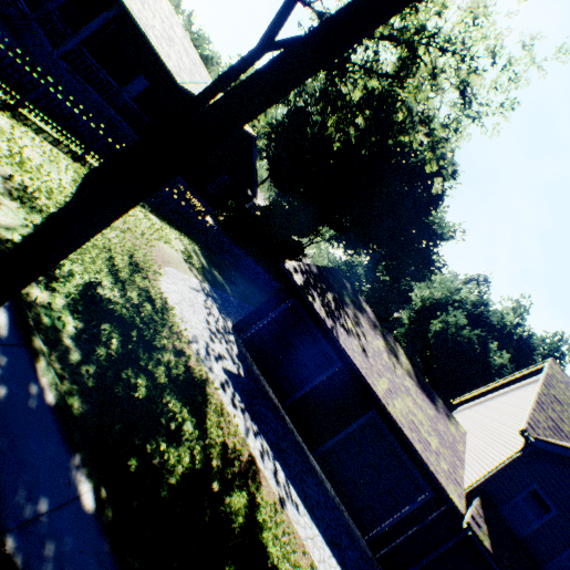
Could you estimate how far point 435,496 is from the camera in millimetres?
12461

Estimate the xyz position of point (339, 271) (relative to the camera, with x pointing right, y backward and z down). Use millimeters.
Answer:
(3093, -19749, -750)

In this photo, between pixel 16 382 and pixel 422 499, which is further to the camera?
pixel 422 499

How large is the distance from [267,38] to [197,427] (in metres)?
12.1

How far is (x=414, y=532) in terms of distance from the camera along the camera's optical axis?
12382 mm

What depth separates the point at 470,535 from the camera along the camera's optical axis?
425 inches

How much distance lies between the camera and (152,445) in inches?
248

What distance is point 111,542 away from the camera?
4.44 metres

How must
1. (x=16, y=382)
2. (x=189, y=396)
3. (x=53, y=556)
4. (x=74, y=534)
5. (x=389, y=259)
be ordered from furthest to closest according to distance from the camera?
(x=389, y=259) → (x=189, y=396) → (x=16, y=382) → (x=74, y=534) → (x=53, y=556)

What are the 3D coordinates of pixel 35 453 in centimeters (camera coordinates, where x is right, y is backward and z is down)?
(-292, -438, 198)

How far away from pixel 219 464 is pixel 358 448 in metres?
7.65

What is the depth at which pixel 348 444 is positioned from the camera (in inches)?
534

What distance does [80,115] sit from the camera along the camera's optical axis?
11.9m

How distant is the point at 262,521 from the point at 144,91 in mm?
20942

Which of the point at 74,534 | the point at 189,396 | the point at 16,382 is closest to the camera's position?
the point at 74,534

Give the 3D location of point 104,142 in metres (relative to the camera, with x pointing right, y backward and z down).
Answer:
(-6.42, -13.05, -5.12)

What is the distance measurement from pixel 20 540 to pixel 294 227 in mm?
40421

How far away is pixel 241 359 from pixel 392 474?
7056 mm

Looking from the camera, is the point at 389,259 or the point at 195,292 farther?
the point at 389,259

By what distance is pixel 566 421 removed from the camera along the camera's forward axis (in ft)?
45.1

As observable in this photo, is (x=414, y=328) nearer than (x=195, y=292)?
No

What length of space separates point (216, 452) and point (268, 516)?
1.93 metres

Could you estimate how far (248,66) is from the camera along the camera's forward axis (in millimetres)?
11966
